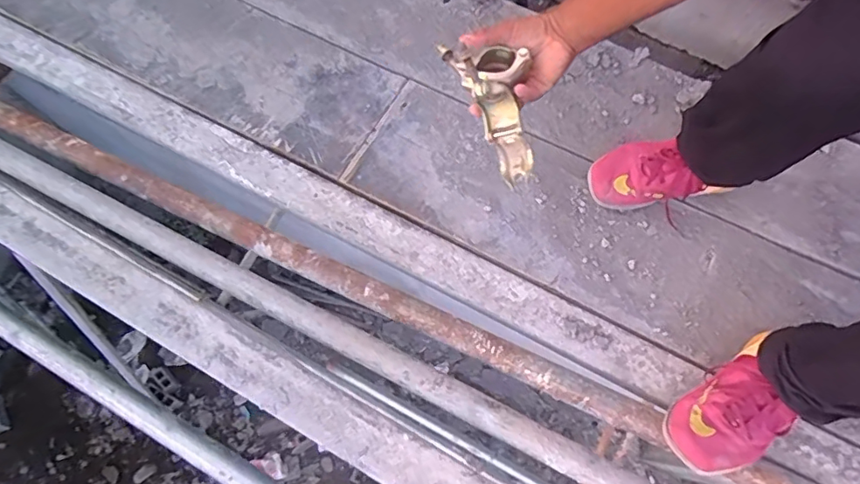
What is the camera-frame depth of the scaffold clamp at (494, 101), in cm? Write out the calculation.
Edges: (439, 45), (512, 187)
Real span across the view ~ 20.6 cm
Apparent span = sqrt((512 - 439)**2 + (187 - 45)**2) = 160 px
Focal length ~ 510 px
Depth = focal length * real span / apparent span = 510 * 20.6 / 160 = 65.7 cm
